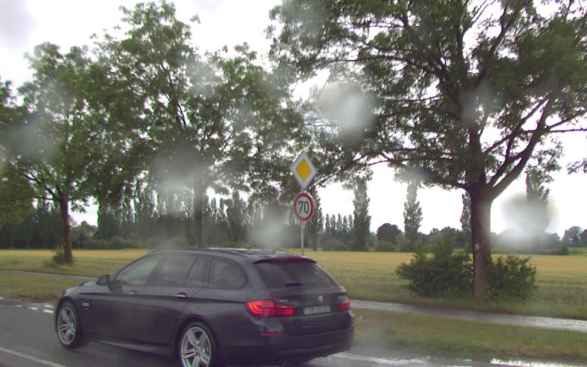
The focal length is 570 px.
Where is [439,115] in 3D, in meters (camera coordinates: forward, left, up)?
(16.76, -4.28, 1.91)

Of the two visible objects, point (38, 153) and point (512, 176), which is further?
point (38, 153)

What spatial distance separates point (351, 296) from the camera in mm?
5175

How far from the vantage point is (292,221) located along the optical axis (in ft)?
37.5

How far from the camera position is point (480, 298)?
1624 cm

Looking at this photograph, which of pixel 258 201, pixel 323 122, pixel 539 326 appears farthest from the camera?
pixel 258 201

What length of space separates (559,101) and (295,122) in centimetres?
801

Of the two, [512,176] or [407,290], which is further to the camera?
[512,176]

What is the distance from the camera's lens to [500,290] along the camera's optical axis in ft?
53.0

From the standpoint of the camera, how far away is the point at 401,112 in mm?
16474

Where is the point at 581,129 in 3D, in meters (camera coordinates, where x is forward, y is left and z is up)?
(16.35, -8.36, 1.53)

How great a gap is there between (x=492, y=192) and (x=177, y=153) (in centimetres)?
1106

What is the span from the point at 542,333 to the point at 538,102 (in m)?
7.22

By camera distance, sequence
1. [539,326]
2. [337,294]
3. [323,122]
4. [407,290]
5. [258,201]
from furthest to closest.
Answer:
[258,201], [323,122], [539,326], [407,290], [337,294]

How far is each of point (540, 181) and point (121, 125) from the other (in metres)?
20.5

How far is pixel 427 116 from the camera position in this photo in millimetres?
16379

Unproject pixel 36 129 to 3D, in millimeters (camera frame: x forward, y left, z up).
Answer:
(30713, 13328, 2657)

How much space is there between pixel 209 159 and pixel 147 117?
10.1 metres

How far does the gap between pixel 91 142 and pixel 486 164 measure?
18.2m

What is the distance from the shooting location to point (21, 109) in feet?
114

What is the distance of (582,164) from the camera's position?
19.4 metres

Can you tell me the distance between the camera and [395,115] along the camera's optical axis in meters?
18.5

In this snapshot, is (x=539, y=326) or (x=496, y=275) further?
(x=496, y=275)
